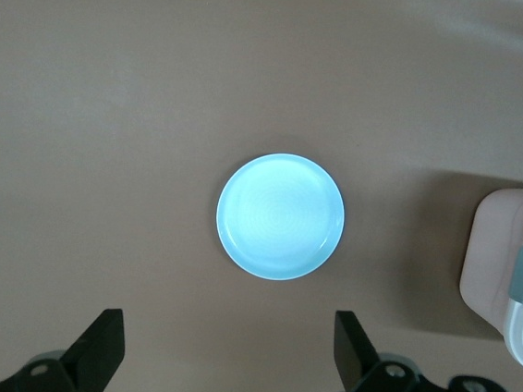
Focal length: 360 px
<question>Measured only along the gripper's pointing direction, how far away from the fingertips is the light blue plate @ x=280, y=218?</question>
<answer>Approx. 37.2 cm</answer>
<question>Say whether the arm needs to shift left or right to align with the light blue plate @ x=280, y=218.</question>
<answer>Right</answer>
